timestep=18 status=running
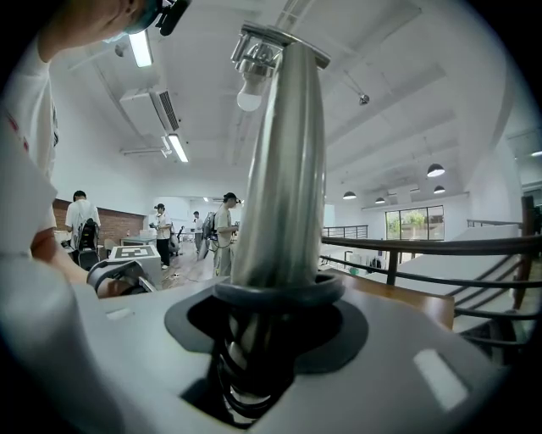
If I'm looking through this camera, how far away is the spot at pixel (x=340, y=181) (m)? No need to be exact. 5.9 m or so.
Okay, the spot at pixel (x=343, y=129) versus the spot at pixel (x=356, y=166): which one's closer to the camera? The spot at pixel (x=343, y=129), it seems.
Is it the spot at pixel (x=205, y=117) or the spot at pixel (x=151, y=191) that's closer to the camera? The nearer one is the spot at pixel (x=205, y=117).
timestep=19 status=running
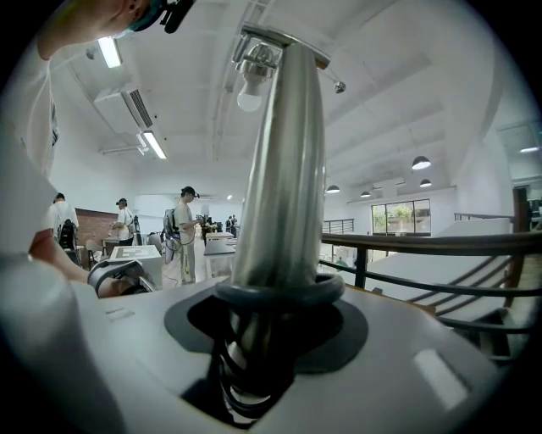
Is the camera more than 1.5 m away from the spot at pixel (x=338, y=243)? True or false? false
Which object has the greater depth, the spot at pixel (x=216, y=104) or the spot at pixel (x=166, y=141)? The spot at pixel (x=166, y=141), by depth.
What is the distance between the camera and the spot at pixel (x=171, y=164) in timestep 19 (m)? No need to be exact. I'd say 3.8 m.
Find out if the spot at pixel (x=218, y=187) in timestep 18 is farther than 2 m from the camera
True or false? true
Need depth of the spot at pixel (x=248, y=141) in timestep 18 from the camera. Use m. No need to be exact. 3.4 m or so.
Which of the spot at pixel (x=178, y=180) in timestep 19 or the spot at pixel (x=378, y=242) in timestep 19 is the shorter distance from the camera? That would be the spot at pixel (x=378, y=242) in timestep 19.
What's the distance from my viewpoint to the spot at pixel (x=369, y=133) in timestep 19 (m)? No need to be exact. Depth: 3.0 m.
